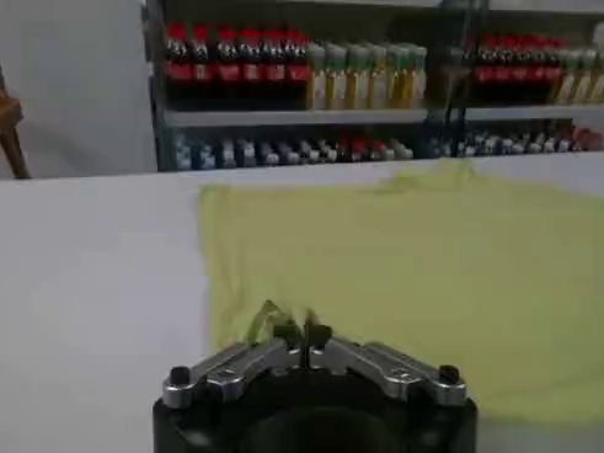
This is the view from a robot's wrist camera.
In the actual world, the T-shirt at x=436, y=271 is how far from the point at x=4, y=65, in centimeters? Roughly is fine.
Approximately 185 centimeters.
Depth estimate for the point at x=582, y=406, please. Give it in centimeters. Roughly is fine.
Approximately 26 centimeters.
Which is nearer to the camera, would you say: the point at x=417, y=206 or the table at x=30, y=296?
The table at x=30, y=296.
What's the camera depth reading for the point at x=520, y=304, in centimeters? Roughly is fine.
Approximately 35 centimeters.
